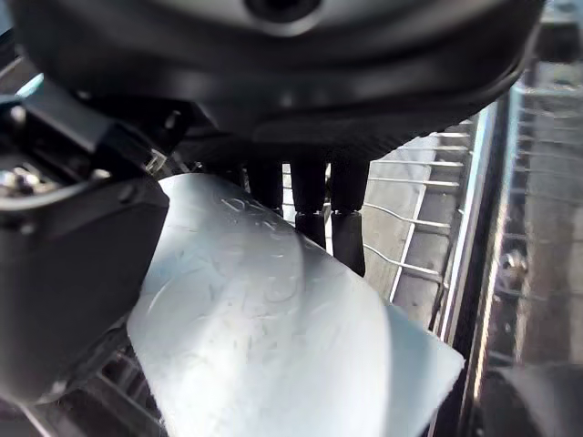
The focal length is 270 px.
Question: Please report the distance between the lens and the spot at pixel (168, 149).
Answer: 64 millimetres.

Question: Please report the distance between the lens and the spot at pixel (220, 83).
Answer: 47 millimetres.

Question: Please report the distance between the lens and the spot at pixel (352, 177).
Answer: 107 millimetres.

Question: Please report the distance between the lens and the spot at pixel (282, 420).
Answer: 62 millimetres.

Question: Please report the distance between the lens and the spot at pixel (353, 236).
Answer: 119 millimetres.

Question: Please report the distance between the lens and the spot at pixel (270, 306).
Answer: 77 millimetres.

